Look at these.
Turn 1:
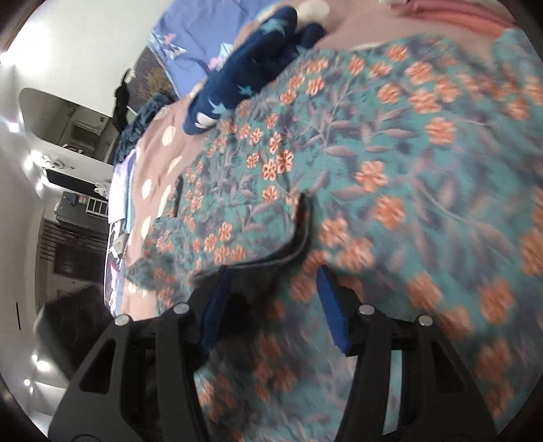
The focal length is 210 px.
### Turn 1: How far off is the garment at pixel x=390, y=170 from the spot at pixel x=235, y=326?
6.4 in

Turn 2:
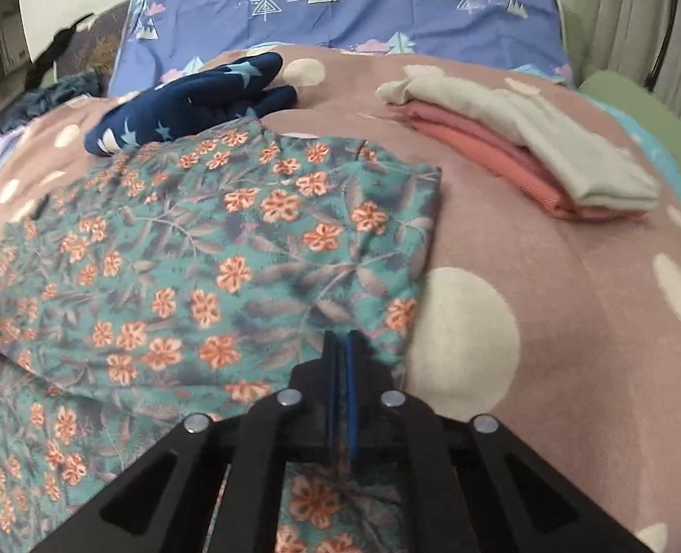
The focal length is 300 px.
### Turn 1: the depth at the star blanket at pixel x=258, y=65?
8.7 in

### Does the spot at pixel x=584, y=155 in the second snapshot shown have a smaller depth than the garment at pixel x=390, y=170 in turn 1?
No

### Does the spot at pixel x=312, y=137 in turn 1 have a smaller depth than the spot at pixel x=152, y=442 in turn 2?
No

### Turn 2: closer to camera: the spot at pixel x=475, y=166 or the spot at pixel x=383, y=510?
The spot at pixel x=383, y=510

